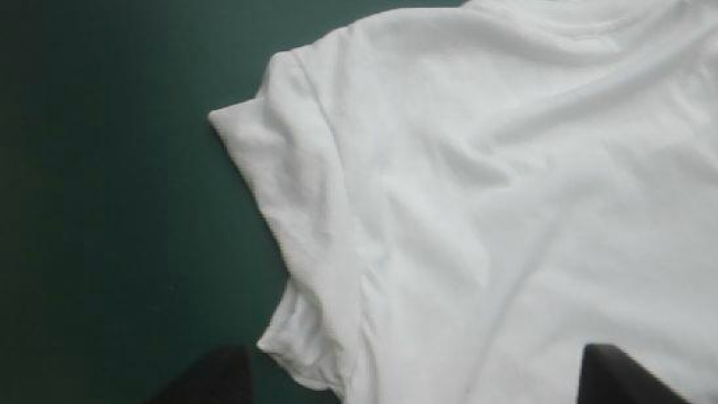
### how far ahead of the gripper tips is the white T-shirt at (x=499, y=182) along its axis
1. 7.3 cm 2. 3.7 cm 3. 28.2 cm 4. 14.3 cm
3.

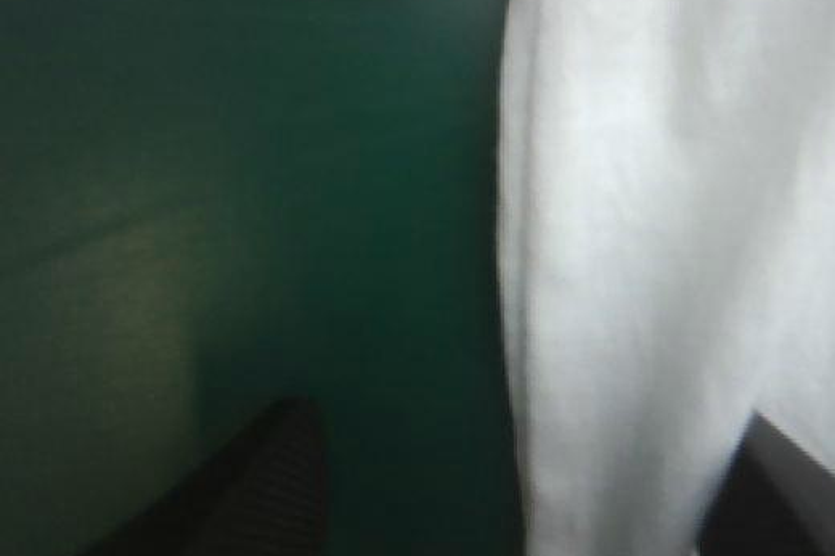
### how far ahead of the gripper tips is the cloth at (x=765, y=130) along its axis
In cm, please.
1.3 cm

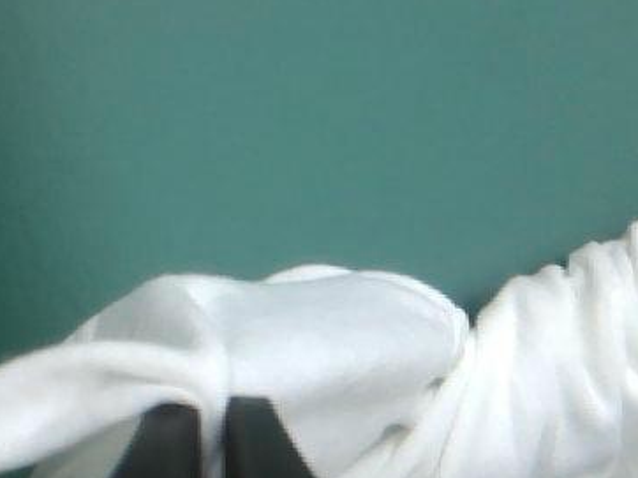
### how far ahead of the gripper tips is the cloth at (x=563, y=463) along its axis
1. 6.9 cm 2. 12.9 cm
2.

